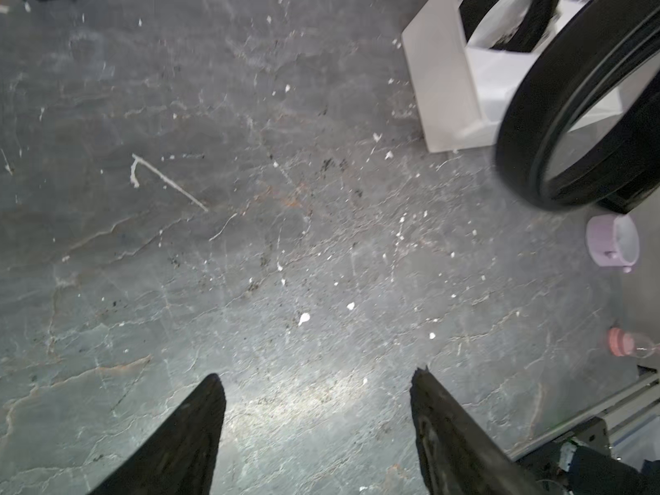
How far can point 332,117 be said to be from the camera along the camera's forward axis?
0.308 metres

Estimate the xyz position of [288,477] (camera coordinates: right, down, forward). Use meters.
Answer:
(-0.037, 0.190, 0.249)

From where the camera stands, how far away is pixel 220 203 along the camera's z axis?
0.811 feet

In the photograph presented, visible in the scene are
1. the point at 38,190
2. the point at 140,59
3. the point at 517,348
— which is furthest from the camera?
the point at 517,348

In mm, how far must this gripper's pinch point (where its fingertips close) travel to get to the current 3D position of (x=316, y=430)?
201

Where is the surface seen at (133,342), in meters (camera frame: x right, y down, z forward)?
(-0.152, 0.068, 0.210)

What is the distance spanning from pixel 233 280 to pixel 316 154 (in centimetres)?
14.9

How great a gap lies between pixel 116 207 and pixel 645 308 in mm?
818

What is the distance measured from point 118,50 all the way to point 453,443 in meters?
0.330

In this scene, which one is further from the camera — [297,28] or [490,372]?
[490,372]

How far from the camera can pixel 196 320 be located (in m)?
0.230

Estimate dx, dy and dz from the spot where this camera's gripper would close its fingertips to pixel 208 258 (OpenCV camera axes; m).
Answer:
(-0.102, -0.039, 0.142)

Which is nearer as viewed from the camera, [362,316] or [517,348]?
[362,316]

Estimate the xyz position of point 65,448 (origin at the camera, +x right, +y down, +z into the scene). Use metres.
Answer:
(-0.184, 0.131, 0.188)

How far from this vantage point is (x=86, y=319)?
7.85 inches

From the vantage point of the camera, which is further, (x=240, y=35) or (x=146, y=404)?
(x=240, y=35)

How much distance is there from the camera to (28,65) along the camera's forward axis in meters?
0.198

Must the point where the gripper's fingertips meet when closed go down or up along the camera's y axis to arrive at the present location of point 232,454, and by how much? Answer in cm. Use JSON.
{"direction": "down", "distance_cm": 11.3}

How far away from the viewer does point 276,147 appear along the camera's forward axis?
276 millimetres

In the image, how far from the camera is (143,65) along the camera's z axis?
23.2cm

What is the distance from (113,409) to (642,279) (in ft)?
2.659

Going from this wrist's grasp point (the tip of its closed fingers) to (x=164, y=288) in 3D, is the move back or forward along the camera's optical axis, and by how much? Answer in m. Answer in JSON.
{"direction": "forward", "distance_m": 0.126}

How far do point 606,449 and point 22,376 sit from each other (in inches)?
27.04

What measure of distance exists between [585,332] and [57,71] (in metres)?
0.723

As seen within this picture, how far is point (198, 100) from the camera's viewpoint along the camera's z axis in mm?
248

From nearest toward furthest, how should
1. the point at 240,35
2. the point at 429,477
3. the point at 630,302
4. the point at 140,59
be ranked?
the point at 429,477
the point at 140,59
the point at 240,35
the point at 630,302

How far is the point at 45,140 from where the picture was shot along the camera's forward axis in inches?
7.81
